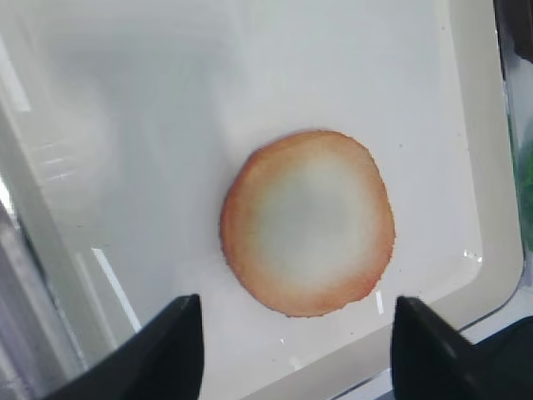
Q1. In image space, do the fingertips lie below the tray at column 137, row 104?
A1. Yes.

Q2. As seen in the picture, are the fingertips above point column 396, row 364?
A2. Yes.

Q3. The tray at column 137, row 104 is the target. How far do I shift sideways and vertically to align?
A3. Left: 2.7 inches, up: 1.5 inches.

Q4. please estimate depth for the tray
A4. 8.0 inches.

